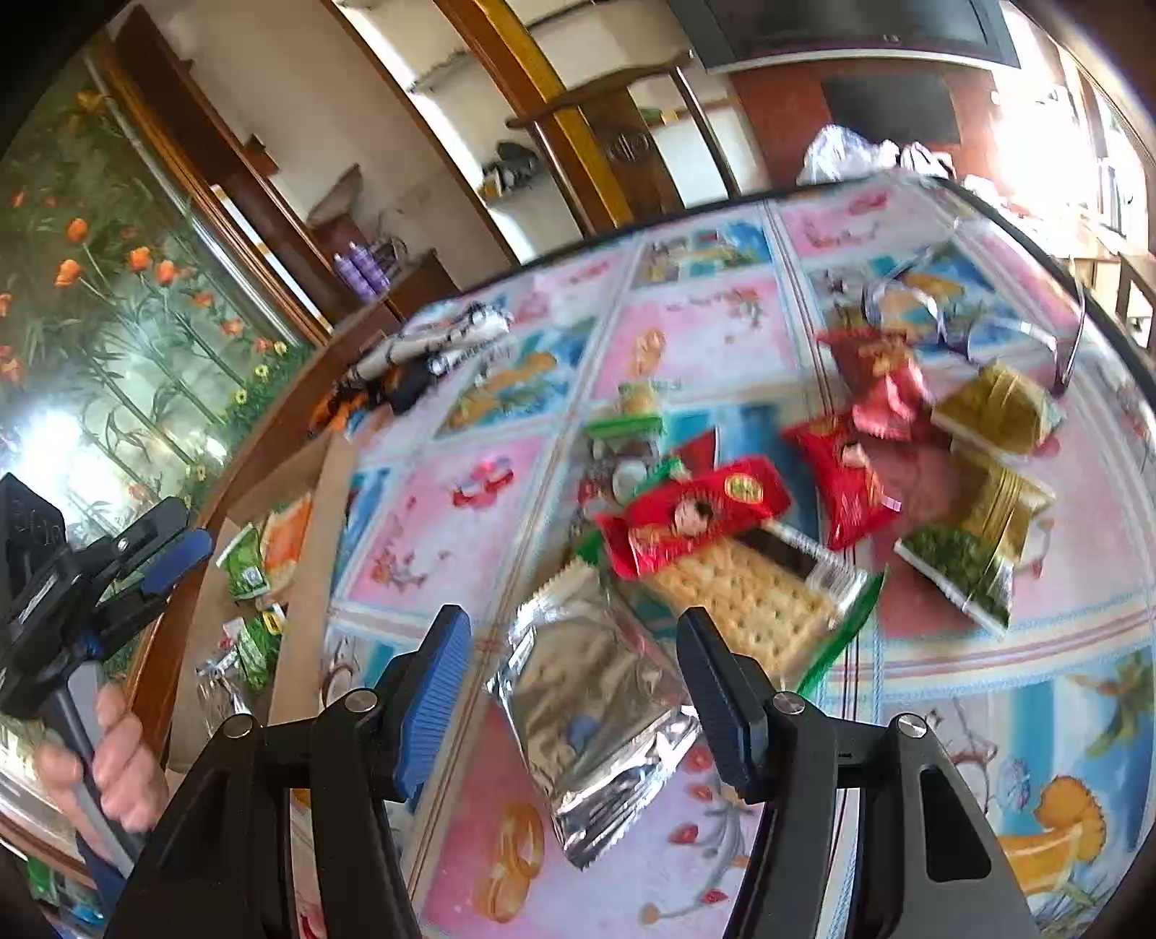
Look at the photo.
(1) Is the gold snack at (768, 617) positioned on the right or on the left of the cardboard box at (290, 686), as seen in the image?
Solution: Right.
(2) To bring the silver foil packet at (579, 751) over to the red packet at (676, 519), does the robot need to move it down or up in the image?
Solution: Up.
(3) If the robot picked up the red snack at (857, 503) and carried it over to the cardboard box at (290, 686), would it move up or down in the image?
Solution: Down.
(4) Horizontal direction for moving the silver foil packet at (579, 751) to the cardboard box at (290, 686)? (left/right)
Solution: Left.
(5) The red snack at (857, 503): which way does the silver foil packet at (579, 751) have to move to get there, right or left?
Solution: Right.
